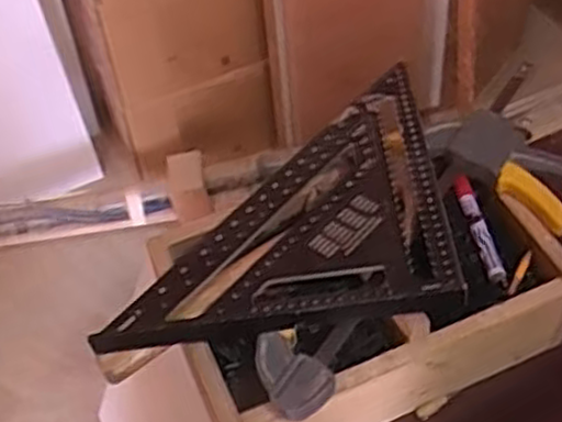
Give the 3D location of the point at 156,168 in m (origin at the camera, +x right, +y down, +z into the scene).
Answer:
(-0.270, -0.092, 1.730)

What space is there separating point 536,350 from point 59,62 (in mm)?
1222

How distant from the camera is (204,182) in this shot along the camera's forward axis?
1.607m

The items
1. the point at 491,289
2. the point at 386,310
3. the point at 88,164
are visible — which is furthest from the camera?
the point at 88,164

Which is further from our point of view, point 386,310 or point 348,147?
point 348,147

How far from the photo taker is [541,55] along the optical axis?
192.9cm

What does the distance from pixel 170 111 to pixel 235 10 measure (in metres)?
0.278

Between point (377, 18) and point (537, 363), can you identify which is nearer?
point (537, 363)

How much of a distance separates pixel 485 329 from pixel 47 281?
3.746 feet

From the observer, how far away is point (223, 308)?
0.654 metres

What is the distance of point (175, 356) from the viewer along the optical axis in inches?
36.48

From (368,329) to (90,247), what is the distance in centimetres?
102.4

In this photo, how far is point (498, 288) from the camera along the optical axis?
2.300 ft

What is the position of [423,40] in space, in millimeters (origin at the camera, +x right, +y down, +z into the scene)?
(310, -372, 1729)

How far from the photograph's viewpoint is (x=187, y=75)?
166.0 centimetres

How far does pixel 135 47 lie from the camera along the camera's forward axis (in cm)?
160.0

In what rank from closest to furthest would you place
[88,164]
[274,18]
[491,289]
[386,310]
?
[386,310], [491,289], [274,18], [88,164]

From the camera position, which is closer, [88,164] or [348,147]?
[348,147]

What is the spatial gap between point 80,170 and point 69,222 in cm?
23.8

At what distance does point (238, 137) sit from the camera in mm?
1772

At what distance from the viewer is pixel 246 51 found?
64.43 inches

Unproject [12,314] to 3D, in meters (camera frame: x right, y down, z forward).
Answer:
(-0.543, 0.210, 1.619)

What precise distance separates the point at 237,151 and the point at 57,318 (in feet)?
1.737
